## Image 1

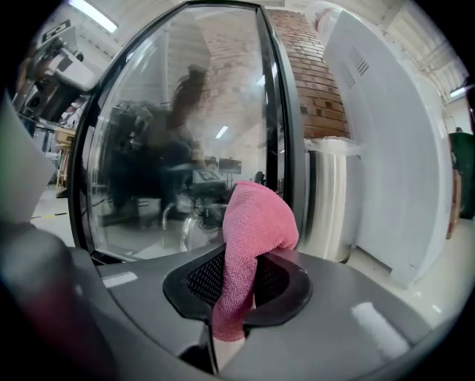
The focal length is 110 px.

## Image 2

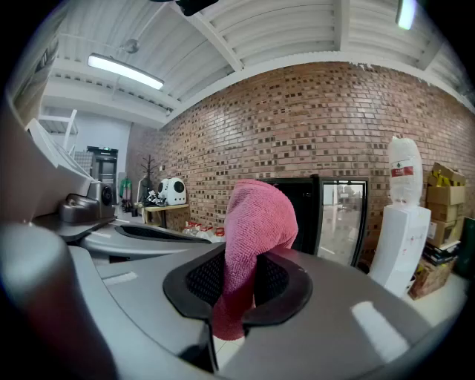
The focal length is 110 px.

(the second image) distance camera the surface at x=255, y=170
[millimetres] That's 1141 mm.
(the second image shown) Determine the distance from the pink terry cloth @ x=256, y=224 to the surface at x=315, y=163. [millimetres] It's about 1056 mm.
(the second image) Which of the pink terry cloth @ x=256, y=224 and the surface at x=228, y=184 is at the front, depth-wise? The pink terry cloth @ x=256, y=224 sits closer.
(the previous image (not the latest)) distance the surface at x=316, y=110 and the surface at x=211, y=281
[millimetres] About 718 mm apart.
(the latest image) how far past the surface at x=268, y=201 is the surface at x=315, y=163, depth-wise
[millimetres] By about 766 mm.
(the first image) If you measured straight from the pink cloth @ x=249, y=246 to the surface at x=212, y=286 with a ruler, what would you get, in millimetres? Approximately 50 mm.
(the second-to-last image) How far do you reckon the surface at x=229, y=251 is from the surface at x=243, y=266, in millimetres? Close to 16 mm.
